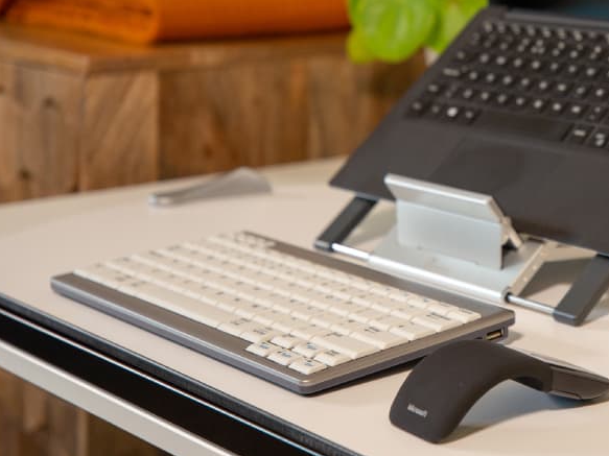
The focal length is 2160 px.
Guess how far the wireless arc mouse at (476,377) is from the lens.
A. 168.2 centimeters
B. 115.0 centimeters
B
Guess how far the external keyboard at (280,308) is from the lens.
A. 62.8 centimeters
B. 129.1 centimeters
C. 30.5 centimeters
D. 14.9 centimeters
B
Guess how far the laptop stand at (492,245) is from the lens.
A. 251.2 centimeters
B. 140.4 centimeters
B
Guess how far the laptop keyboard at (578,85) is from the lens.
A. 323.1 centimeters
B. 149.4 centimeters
B
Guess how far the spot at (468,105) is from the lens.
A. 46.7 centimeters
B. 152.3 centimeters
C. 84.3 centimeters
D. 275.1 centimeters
B
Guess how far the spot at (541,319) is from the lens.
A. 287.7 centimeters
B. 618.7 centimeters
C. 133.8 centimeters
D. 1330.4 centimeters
C
